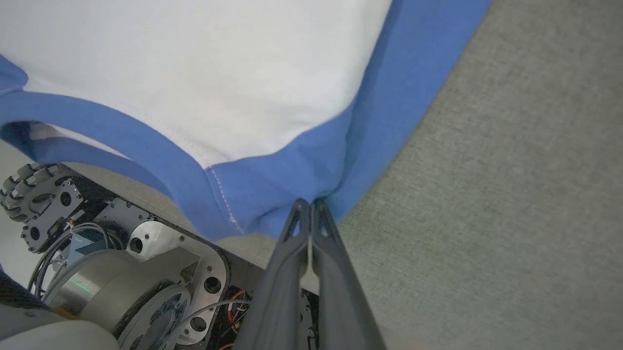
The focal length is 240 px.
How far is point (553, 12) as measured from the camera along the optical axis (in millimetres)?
91
